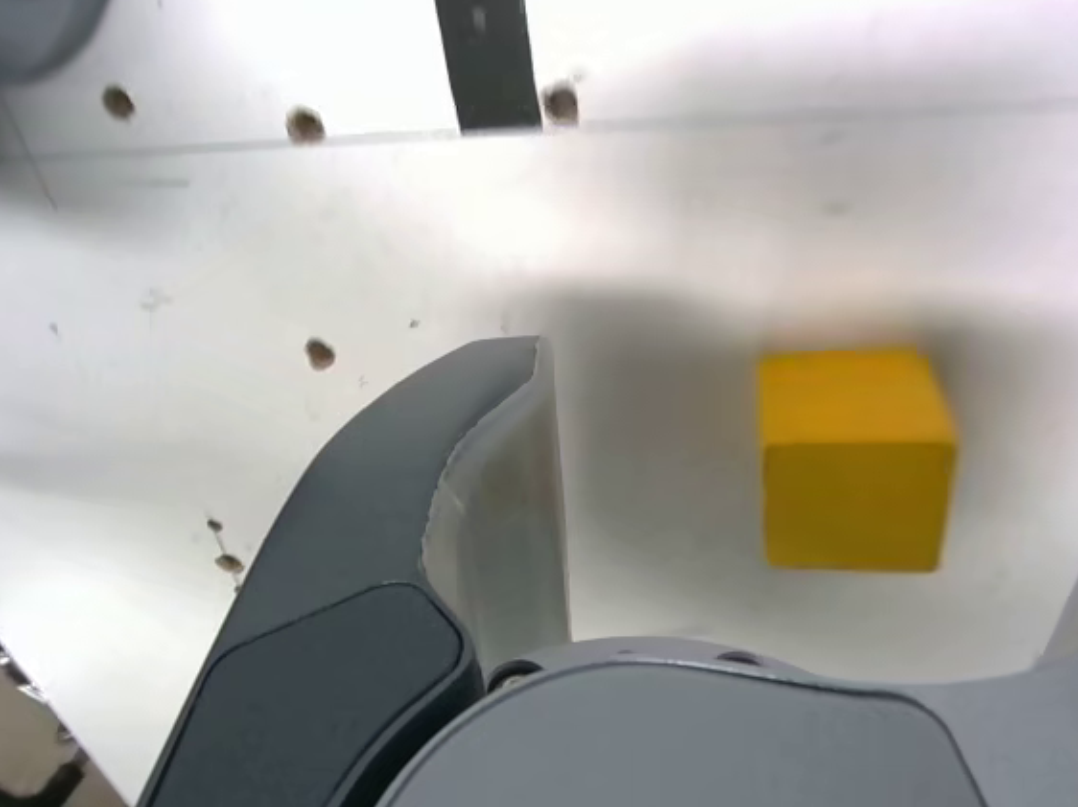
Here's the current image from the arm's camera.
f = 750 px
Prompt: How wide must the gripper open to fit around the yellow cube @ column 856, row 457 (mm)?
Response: Something like 40mm.

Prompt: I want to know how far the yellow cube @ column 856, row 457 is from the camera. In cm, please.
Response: About 16.3cm.

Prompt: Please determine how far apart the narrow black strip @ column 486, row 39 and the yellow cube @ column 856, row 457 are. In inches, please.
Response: About 4.8in, straight-line.

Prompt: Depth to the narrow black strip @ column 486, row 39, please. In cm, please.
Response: Depth: 16.4cm.

